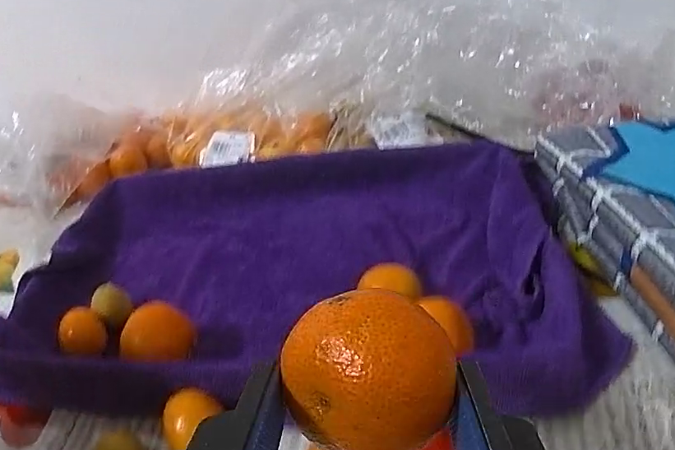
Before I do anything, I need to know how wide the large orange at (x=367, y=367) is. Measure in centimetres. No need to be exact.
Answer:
About 4cm.
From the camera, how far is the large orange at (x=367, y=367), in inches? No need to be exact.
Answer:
Approximately 4in.
